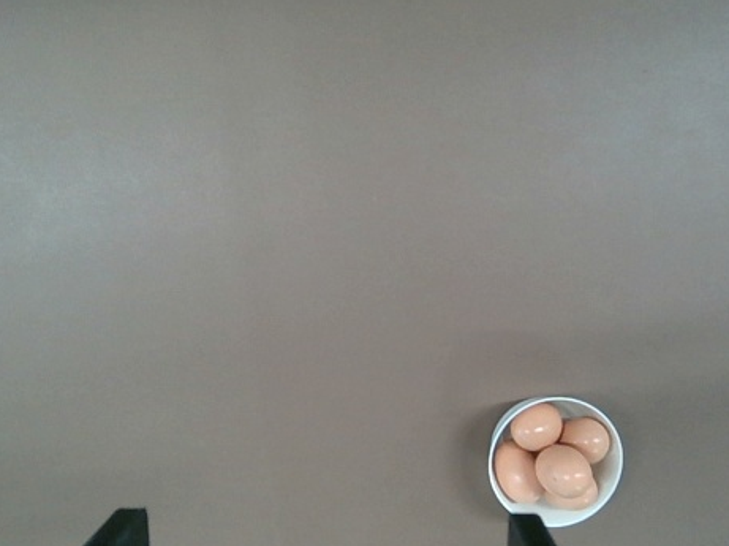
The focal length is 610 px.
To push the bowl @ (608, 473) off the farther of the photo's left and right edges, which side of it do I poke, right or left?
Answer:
Right.
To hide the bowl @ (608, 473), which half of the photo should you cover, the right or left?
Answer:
Right.
